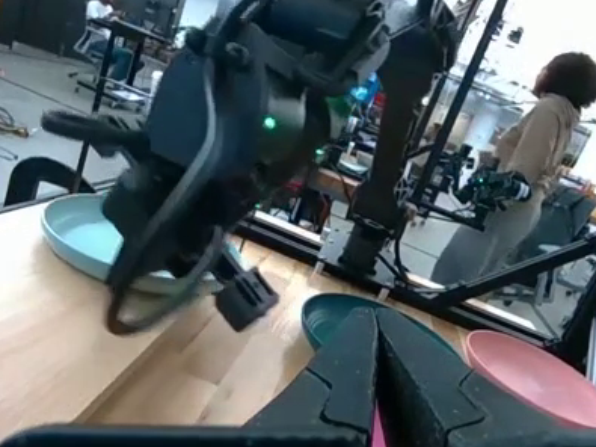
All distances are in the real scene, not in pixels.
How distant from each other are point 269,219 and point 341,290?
220 millimetres

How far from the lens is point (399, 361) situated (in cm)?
7.8

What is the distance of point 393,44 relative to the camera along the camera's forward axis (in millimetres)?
519

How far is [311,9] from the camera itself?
30.6cm

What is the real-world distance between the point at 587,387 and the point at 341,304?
348mm

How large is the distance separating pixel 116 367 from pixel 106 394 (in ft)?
0.07

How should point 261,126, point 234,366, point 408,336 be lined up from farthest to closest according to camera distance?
point 234,366 → point 261,126 → point 408,336

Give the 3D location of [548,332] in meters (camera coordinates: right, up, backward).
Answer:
(0.433, -0.189, -0.805)

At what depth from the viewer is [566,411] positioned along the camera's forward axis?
565 mm

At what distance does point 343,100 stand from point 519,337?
0.61 metres

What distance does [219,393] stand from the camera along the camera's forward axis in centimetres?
41.2

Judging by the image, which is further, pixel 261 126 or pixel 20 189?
pixel 20 189

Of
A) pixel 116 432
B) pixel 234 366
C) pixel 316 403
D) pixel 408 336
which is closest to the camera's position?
pixel 116 432

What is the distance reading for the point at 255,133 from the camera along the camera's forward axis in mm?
257

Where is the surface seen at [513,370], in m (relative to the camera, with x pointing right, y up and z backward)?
(0.293, -0.200, -0.633)

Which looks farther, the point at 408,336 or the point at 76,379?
the point at 76,379

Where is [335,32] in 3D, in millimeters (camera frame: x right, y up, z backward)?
(24, 117, -305)

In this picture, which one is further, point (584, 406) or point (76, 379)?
point (584, 406)

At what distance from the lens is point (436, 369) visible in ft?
0.23

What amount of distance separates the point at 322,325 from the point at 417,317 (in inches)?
8.99

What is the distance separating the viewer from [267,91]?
0.27 meters

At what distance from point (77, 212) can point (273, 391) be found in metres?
0.27

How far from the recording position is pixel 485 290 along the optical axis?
75.6 cm
